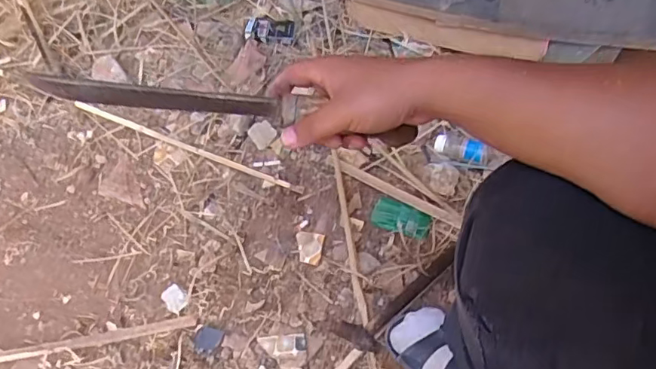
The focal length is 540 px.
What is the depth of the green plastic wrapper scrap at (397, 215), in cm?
92.1
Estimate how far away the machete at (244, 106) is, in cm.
46.6
